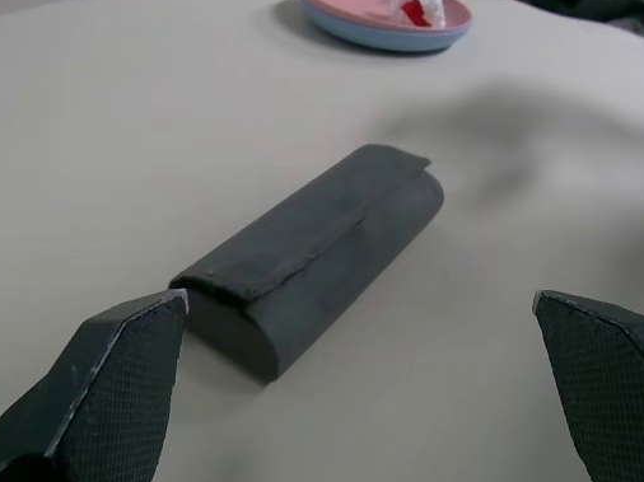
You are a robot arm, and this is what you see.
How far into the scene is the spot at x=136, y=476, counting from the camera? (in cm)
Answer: Approximately 7.2 centimetres.
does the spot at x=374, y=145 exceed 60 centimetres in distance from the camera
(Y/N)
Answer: N.
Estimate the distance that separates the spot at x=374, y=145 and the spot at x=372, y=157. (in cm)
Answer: Approximately 1.5 centimetres.
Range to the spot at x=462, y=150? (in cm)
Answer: Approximately 36.7 centimetres.
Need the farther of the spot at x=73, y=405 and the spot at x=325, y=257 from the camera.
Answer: The spot at x=325, y=257.
